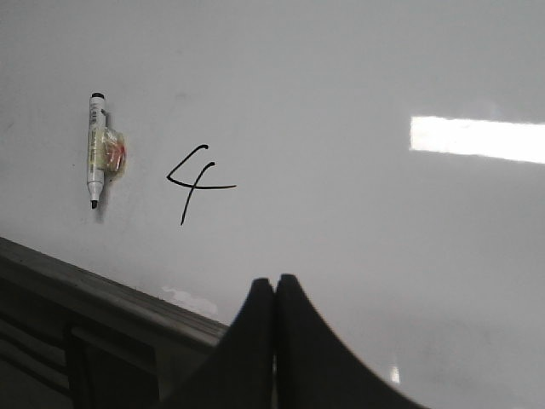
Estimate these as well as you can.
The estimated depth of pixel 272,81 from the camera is 40 cm.
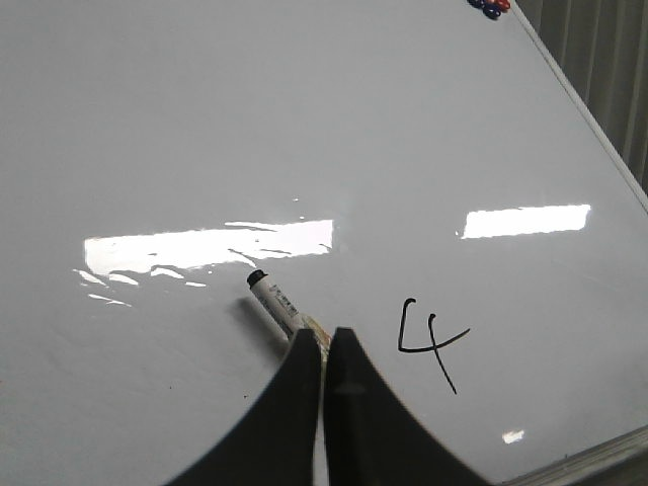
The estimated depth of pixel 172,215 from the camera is 37 cm.
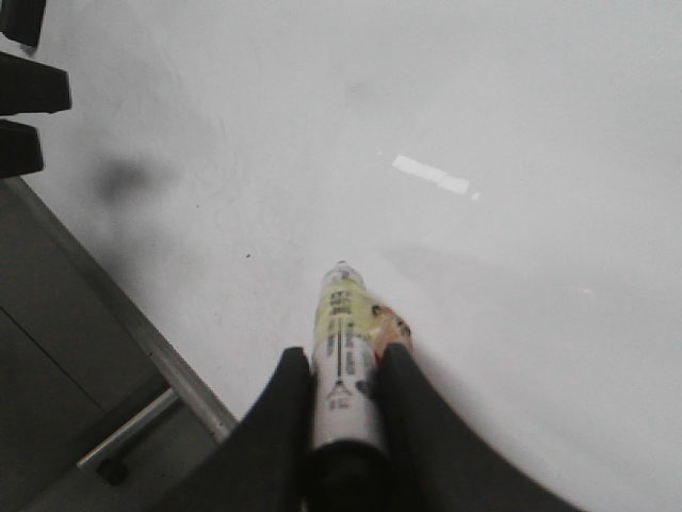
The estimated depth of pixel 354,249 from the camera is 25 cm.
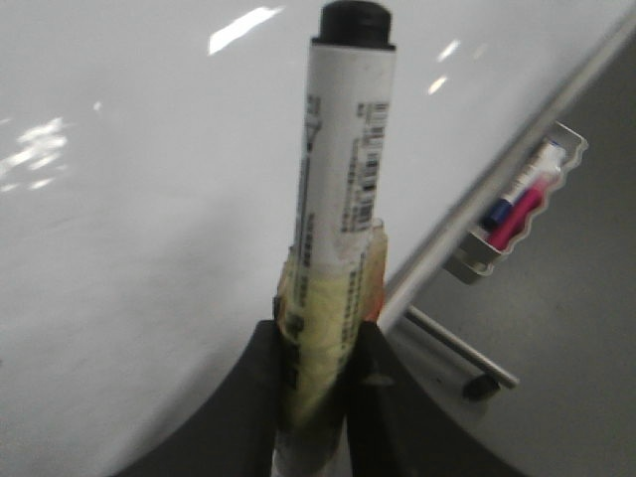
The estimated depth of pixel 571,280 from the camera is 130 cm.
